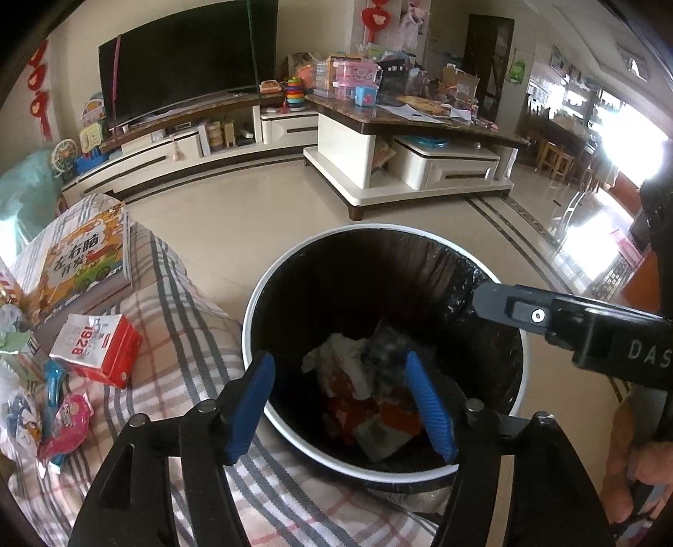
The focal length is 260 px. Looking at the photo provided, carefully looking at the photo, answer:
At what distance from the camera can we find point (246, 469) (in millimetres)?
108

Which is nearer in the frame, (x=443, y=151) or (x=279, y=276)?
(x=279, y=276)

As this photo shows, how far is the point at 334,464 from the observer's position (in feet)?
0.340

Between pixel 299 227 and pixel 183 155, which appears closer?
pixel 299 227

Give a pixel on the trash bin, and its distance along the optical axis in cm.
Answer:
(269,295), 18.0 cm

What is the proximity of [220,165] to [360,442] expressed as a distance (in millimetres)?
1687

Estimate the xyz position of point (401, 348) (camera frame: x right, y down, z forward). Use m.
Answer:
(0.060, 0.060, 0.249)

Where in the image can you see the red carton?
(99, 351)

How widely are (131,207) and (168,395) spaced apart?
171.5 centimetres

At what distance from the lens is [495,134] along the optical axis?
1.013 meters

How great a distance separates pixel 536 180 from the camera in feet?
6.400

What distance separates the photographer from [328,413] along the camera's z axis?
0.273m

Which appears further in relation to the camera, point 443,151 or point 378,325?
point 443,151

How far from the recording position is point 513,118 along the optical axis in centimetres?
222.0

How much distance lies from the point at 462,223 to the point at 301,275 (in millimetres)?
1192

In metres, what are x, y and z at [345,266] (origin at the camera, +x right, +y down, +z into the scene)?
(0.005, -0.020, 0.238)

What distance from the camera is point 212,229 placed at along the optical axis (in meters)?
1.057

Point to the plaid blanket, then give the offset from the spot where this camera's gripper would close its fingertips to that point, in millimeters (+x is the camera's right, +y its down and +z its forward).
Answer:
[185,333], offset (-116, -1, 37)

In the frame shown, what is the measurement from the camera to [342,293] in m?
0.255

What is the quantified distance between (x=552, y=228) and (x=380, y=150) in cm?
134.9
